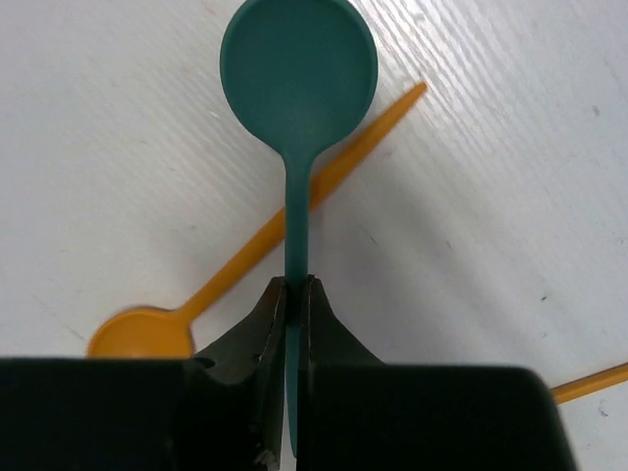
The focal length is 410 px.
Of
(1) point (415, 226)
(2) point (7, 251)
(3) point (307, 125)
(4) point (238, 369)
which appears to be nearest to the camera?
(4) point (238, 369)

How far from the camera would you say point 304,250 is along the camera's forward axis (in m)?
0.135

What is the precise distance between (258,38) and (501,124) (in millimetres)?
85

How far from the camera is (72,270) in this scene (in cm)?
17.5

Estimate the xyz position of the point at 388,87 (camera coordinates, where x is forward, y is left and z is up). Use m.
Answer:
(0.139, -0.025, 0.050)

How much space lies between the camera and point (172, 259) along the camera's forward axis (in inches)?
6.60

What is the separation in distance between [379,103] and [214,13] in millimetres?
63

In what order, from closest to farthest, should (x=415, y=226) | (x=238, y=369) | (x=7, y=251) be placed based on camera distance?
(x=238, y=369)
(x=415, y=226)
(x=7, y=251)

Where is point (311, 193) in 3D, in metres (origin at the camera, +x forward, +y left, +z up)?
(0.152, 0.001, 0.016)

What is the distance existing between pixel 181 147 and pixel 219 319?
0.238 feet

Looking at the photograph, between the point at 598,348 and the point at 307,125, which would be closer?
the point at 307,125

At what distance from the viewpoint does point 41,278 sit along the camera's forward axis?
0.584 feet

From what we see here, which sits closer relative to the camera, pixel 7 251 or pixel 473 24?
pixel 473 24

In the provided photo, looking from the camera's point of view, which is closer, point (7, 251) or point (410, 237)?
point (410, 237)

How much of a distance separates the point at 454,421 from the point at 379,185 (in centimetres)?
12.4

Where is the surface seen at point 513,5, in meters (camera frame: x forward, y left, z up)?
(0.127, -0.062, 0.072)

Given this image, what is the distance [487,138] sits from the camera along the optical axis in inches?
5.52

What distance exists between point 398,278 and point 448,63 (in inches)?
3.09

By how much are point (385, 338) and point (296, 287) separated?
0.183ft

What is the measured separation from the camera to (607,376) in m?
0.161

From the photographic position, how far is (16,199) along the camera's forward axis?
6.58 inches

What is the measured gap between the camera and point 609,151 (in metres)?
0.137

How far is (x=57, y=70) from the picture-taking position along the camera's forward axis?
14.9cm
